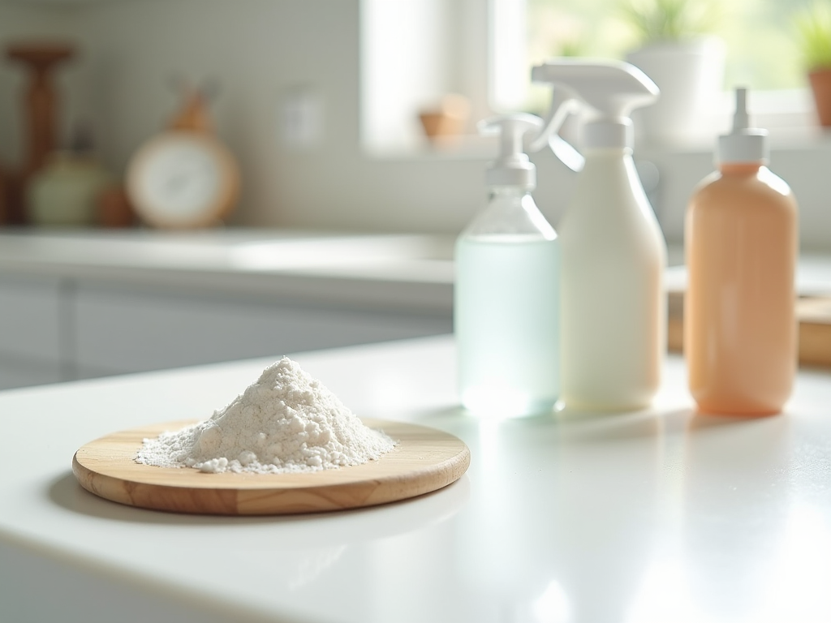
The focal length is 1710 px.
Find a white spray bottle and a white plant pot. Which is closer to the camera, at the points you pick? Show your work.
White spray bottle: at (609, 244), depth ≈ 116.6 cm
White plant pot: at (680, 89), depth ≈ 237.7 cm
Depths: 116.6 < 237.7
Closer: white spray bottle
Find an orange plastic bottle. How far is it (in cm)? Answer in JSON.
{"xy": [741, 281], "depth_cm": 115.5}
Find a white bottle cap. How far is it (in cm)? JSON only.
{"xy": [742, 137], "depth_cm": 116.0}
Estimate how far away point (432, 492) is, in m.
0.94
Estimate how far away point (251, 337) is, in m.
2.08
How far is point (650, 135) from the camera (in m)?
2.43
